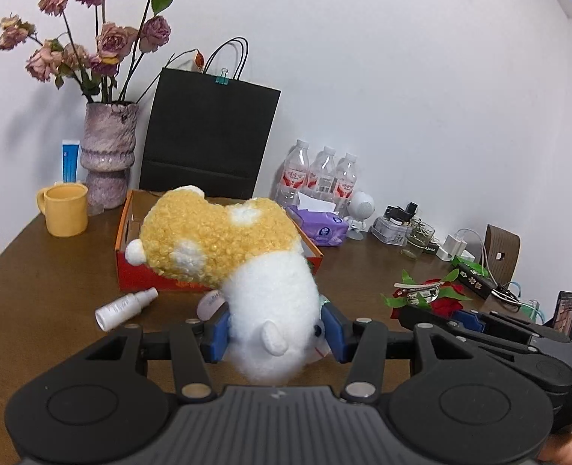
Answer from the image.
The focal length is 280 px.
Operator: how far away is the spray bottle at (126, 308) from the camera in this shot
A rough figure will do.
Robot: About 0.30 m.
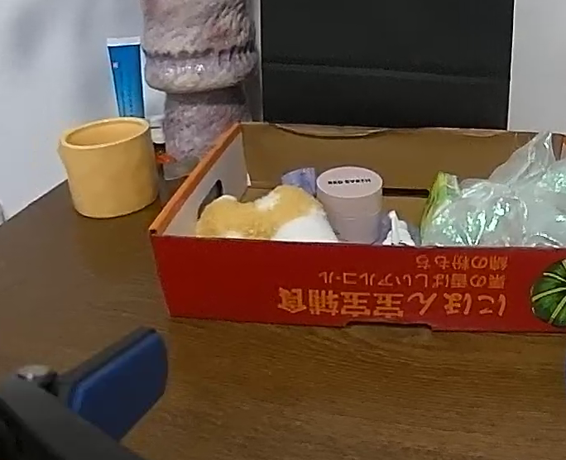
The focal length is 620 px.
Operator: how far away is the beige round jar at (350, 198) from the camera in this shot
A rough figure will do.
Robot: About 0.50 m.
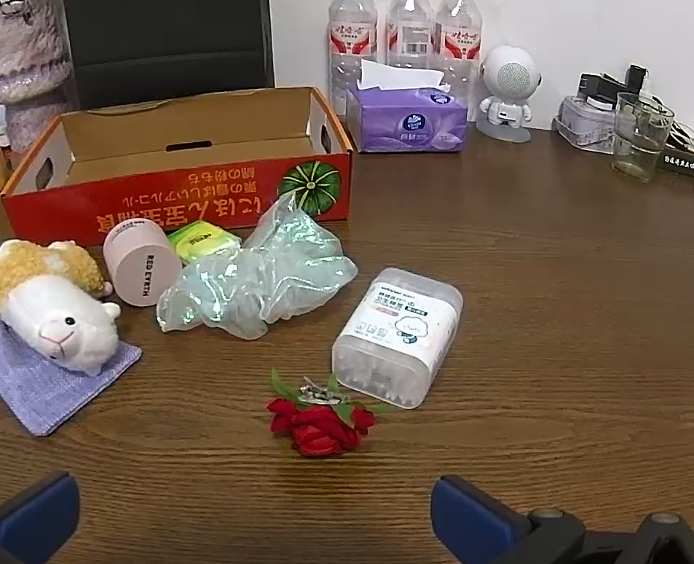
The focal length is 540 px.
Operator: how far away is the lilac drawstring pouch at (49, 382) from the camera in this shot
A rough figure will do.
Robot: About 0.33 m.
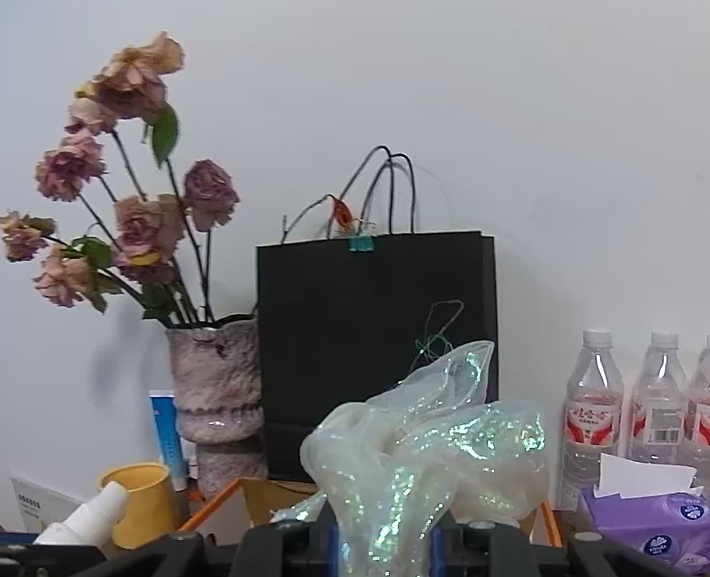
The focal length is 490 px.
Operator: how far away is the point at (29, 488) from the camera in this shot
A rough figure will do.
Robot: About 1.02 m.
